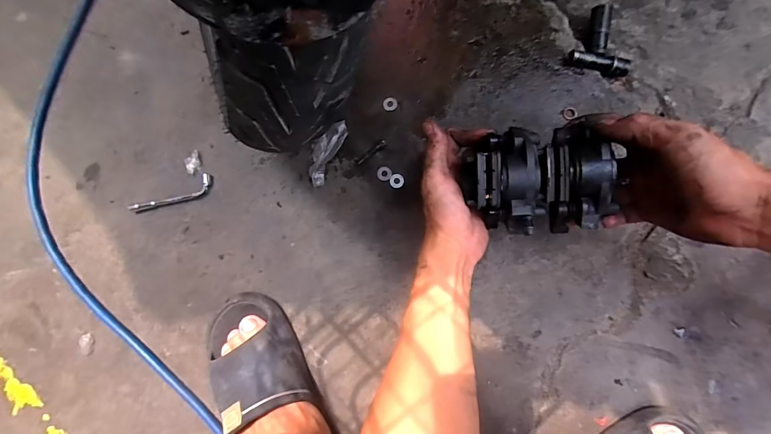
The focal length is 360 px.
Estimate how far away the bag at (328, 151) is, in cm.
47.9
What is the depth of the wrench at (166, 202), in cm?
49.2
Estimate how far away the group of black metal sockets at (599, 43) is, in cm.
45.2
